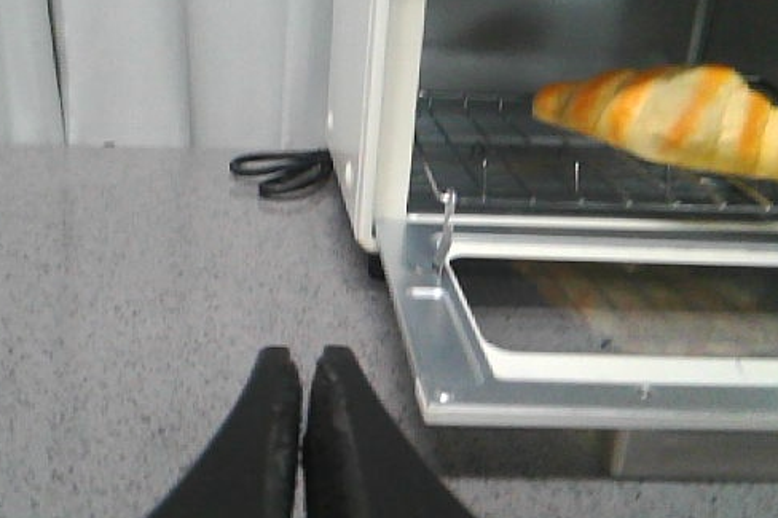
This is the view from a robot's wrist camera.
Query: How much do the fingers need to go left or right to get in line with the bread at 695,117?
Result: 20.4 cm right
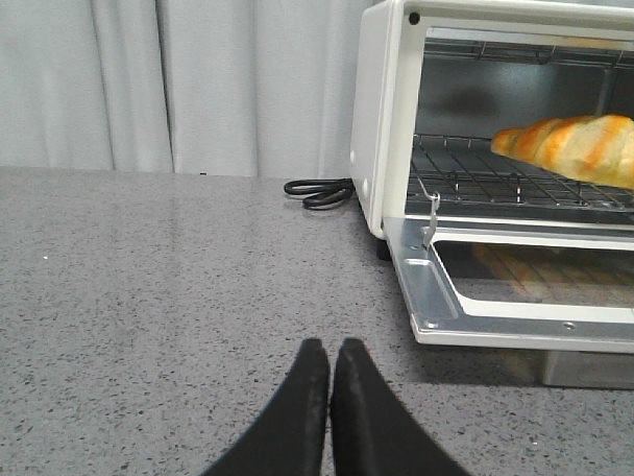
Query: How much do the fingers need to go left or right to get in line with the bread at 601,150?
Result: 20.6 cm right
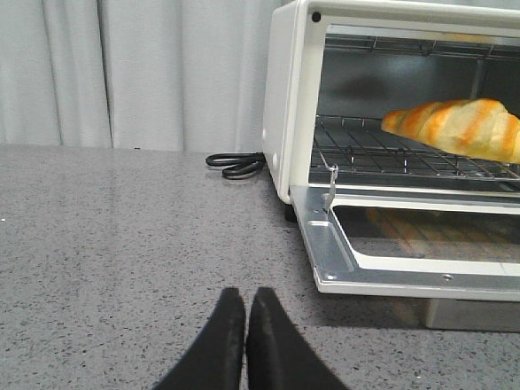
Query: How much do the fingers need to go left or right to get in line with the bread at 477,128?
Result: 20.8 cm right
